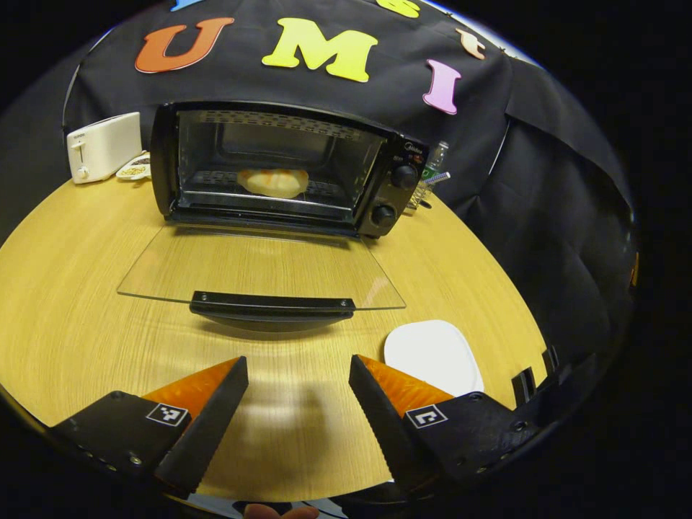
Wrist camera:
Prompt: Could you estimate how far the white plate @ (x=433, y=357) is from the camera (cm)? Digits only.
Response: 21.3

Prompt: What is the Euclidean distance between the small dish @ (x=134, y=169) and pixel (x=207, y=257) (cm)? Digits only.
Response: 33.1

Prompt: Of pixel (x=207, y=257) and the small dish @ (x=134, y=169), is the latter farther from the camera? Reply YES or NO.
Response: YES

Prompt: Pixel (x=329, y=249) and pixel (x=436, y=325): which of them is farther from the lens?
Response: pixel (x=329, y=249)

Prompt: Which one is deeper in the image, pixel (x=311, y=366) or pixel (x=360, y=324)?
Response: pixel (x=360, y=324)

